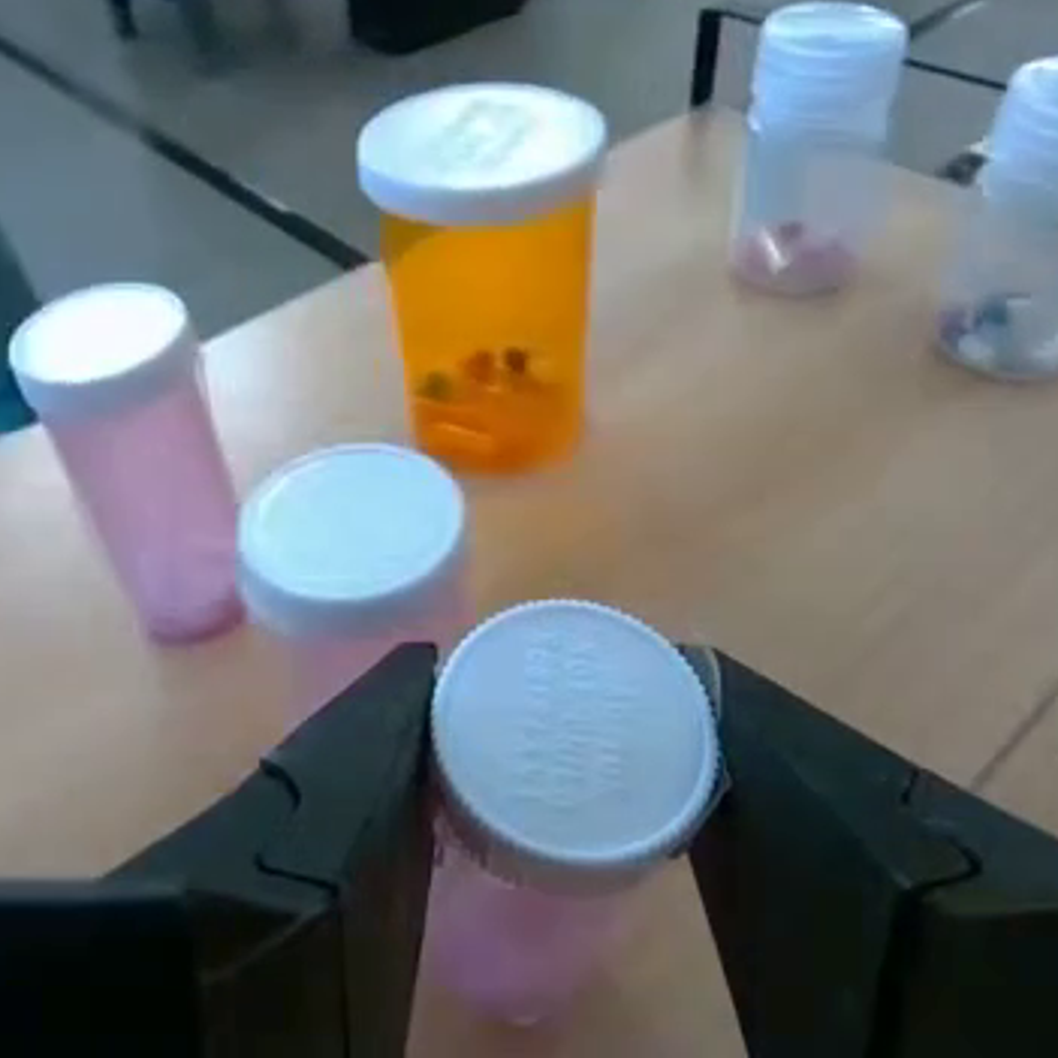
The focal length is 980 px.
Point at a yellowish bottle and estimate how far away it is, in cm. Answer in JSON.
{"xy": [480, 155], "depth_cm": 17.1}
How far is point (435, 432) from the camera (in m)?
0.211
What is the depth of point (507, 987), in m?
0.129
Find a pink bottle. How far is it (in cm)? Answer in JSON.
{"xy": [103, 354], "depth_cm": 14.5}
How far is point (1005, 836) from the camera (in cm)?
6.6
